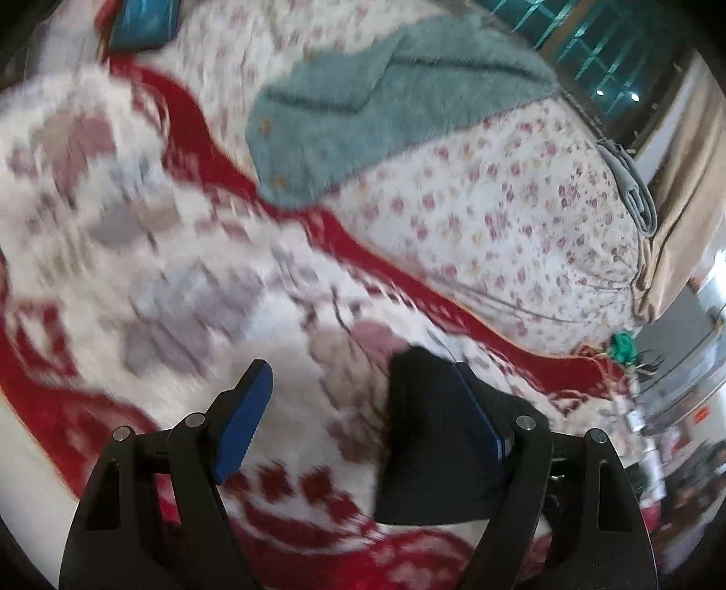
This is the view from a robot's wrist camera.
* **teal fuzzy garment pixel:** (377,114)
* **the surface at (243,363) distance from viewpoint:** 201 millimetres
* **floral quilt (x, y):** (499,218)
